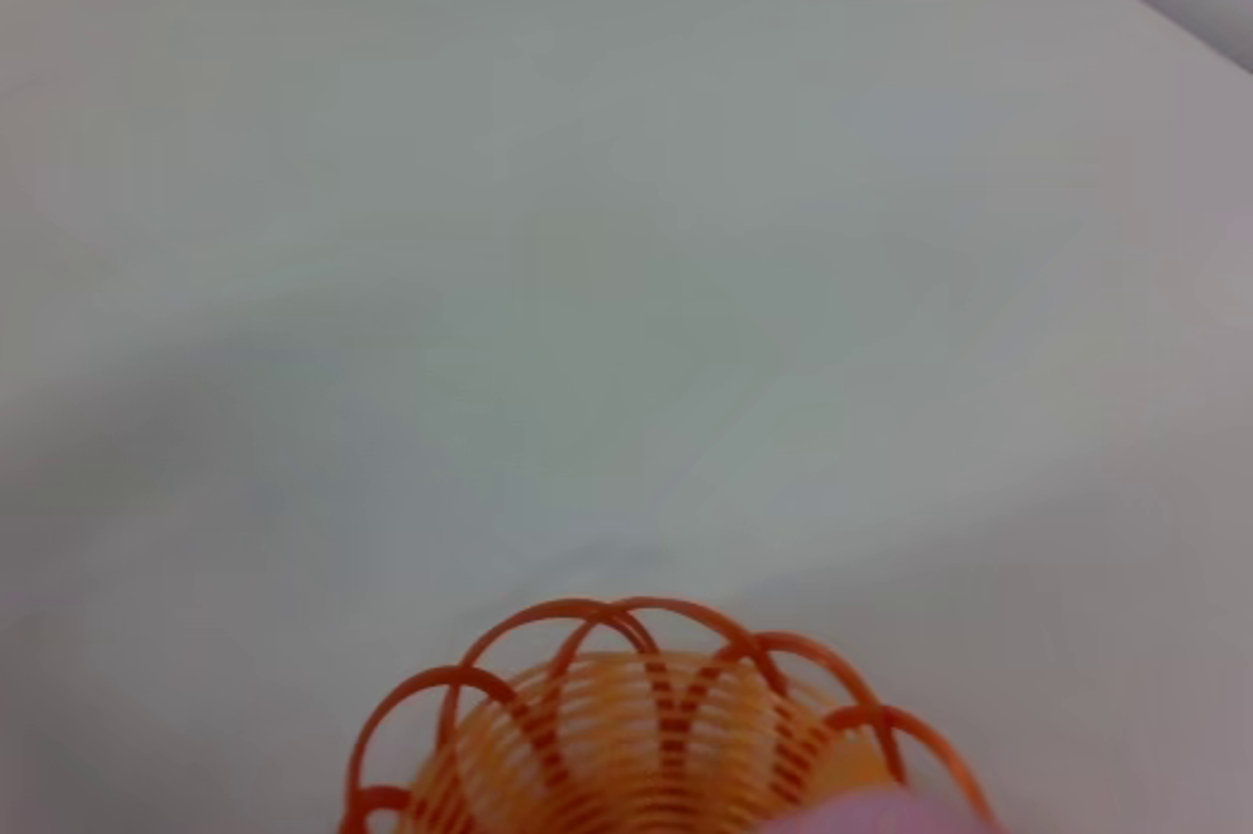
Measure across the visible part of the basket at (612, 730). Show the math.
Real size ≈ 12.6 cm
Edges: (357, 746), (949, 746)
Size in pixels = 949 − 357 = 592 px
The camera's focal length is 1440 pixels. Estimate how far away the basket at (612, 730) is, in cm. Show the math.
Depth = focal length × real size ÷ size in pixels = 1440 × 12.6 ÷ 592 = 30.6 cm
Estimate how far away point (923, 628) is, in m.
0.33
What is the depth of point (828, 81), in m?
0.46
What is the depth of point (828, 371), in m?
0.38
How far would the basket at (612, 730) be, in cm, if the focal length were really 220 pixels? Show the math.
Depth = focal length × real size ÷ size in pixels = 220 × 12.6 ÷ 592 = 4.7 cm
